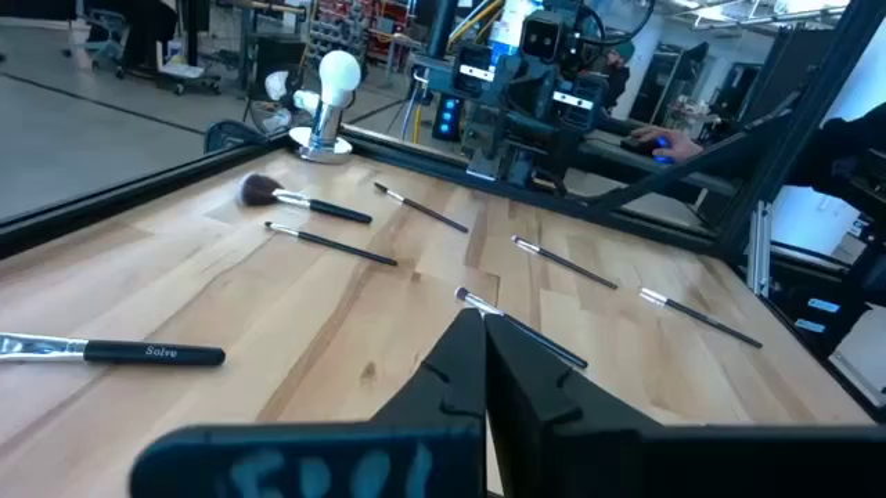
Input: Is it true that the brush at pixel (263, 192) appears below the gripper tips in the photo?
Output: No.
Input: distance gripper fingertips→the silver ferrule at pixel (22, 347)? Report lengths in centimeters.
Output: 24.4 centimeters in a straight line.
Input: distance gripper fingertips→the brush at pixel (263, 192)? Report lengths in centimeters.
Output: 32.4 centimeters in a straight line.
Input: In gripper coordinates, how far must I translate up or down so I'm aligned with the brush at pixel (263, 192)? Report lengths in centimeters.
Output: It's 2.6 centimeters down in the gripper's frame.
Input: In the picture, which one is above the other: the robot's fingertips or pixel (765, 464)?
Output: The robot's fingertips appear above pixel (765, 464) in the picture.
